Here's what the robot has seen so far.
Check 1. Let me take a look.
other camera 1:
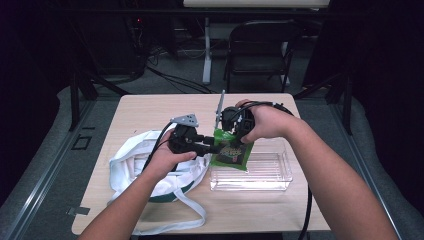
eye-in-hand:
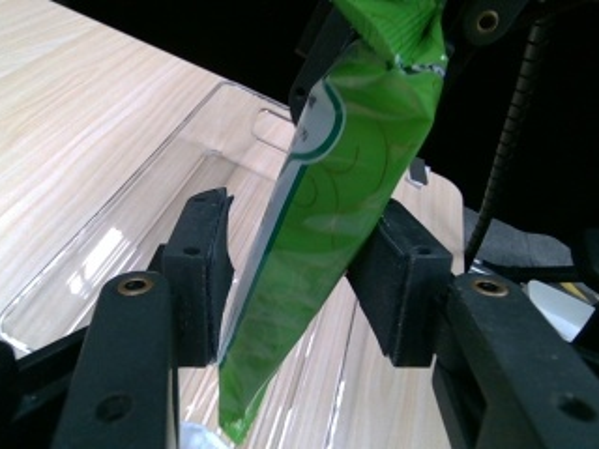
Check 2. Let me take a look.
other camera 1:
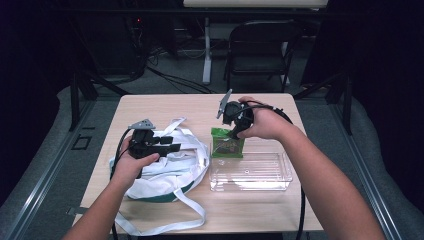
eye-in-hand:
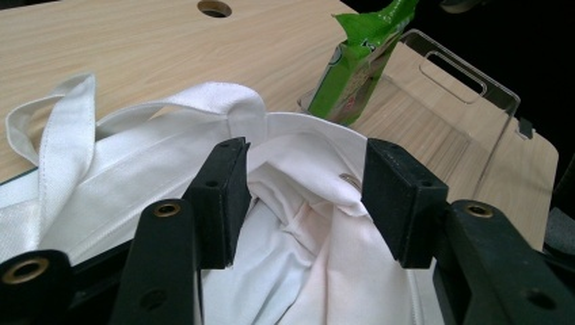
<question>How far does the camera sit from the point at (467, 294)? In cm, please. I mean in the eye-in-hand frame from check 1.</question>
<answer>7.4 cm</answer>
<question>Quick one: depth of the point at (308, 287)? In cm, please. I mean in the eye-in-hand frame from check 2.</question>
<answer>21.2 cm</answer>
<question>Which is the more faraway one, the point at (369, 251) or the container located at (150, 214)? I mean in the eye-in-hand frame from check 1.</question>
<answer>The container located at (150, 214)</answer>
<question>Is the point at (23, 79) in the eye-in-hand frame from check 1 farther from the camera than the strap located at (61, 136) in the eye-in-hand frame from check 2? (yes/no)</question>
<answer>Yes</answer>
